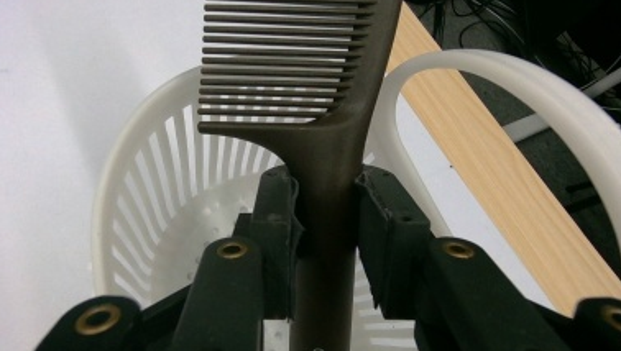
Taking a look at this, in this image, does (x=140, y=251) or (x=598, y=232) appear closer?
(x=140, y=251)

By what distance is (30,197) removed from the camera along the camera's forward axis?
0.16 m

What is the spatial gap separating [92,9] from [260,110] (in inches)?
8.07

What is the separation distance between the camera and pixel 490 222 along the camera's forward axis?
0.24m

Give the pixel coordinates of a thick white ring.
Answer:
(539,107)

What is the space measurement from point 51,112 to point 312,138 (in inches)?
6.73

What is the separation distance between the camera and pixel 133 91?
19.8cm

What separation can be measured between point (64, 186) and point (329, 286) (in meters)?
0.15

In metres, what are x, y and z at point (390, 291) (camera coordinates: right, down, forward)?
(0.016, 0.024, 0.073)

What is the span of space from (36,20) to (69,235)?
0.438ft

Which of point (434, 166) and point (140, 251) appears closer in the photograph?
point (140, 251)

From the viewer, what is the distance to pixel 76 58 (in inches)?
7.70

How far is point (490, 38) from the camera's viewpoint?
1.44 meters

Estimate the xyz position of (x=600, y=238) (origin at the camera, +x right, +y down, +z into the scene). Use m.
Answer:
(0.915, 0.200, 1.163)

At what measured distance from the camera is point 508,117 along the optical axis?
51.11 inches

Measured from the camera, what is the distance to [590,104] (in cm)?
7.4

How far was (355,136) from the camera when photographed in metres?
0.08

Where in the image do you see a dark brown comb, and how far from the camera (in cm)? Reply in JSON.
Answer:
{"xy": [309, 76], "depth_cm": 7.5}

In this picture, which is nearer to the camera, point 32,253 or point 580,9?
point 32,253
